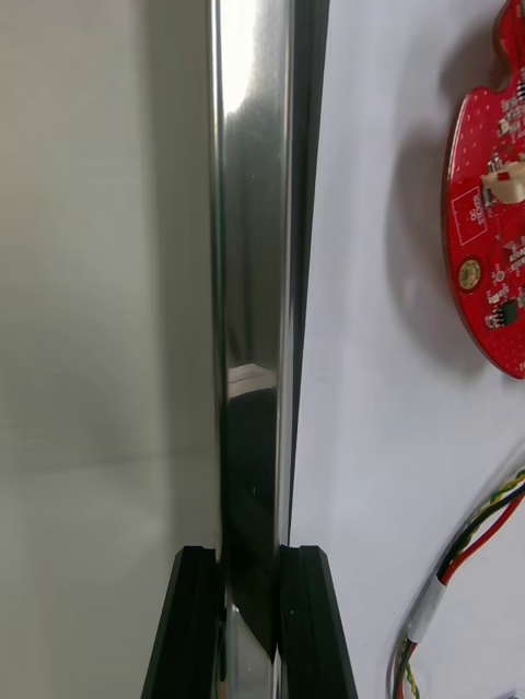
The depth of pixel 123,76 is seven centimetres.
The depth of pixel 54,311 is nine centimetres.
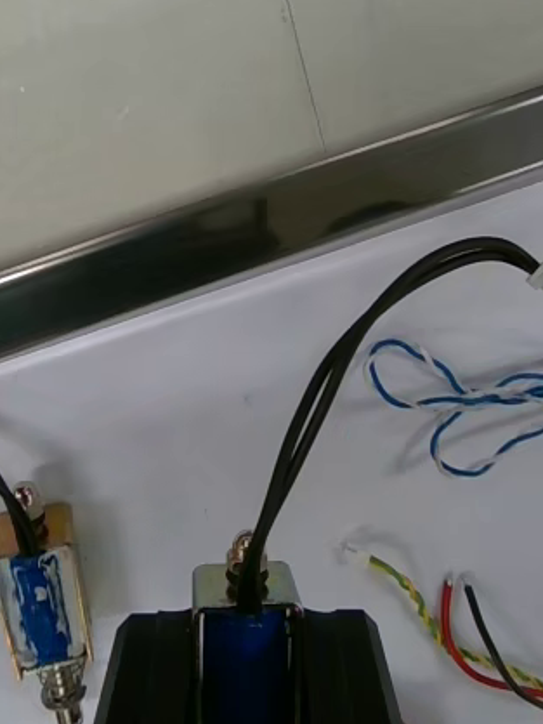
The depth of pixel 335,98 is twelve centimetres.
The depth of pixel 59,268 is twelve centimetres.
